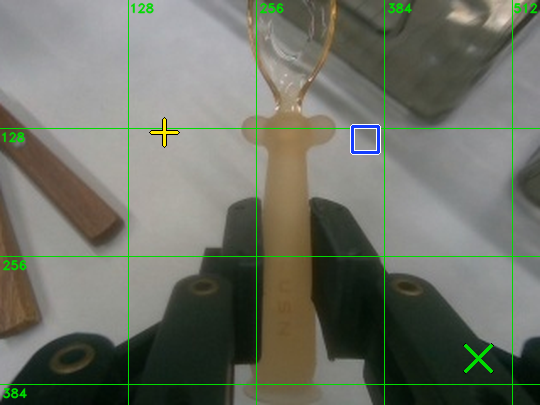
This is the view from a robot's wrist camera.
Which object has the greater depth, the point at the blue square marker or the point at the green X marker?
The point at the blue square marker sits farther back.
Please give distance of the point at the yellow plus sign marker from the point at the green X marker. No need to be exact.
approx 15 centimetres
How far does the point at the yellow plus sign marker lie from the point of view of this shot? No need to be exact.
That's 17 centimetres.
